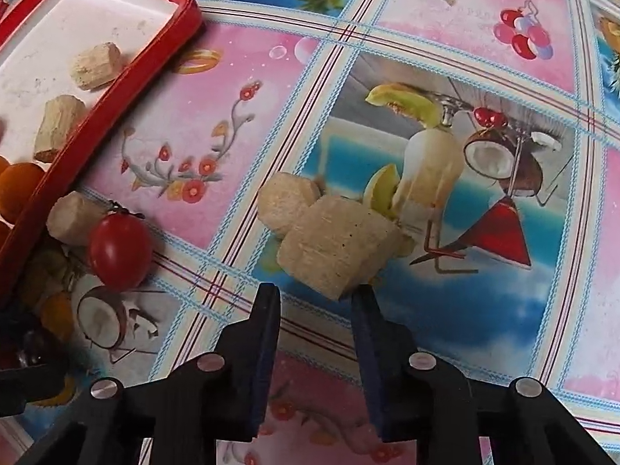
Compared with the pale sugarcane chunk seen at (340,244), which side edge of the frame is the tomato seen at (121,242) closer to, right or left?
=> left
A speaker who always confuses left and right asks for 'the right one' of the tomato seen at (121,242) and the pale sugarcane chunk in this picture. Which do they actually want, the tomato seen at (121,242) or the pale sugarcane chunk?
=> the tomato
